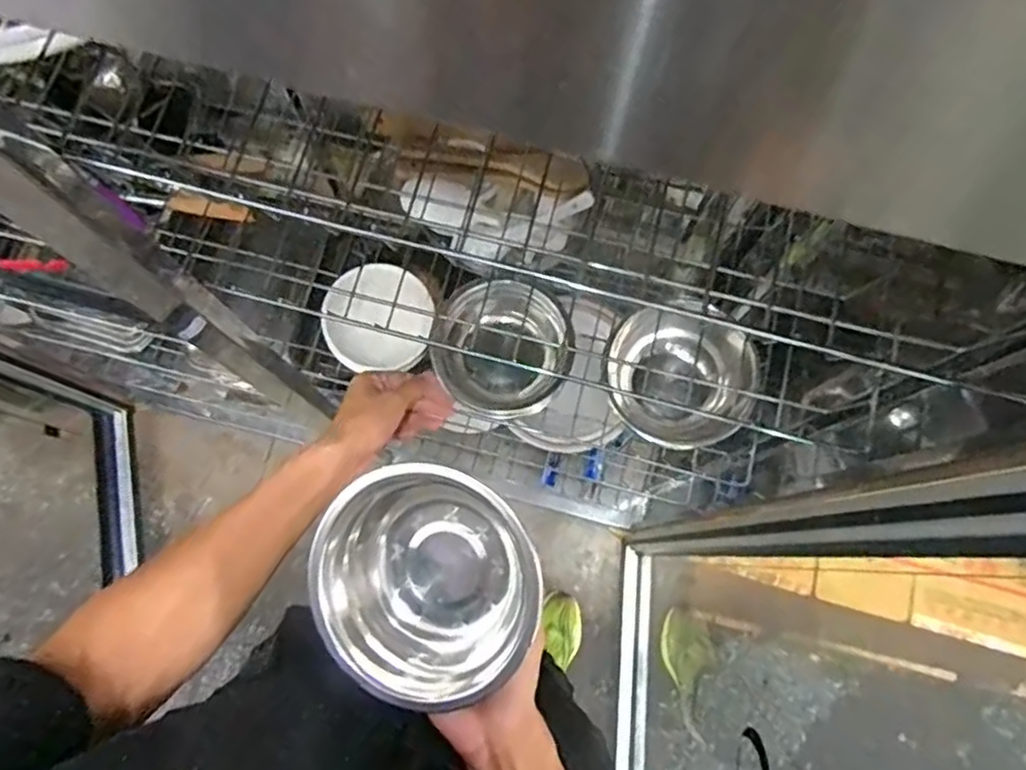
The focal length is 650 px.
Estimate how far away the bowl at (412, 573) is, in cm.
44.1
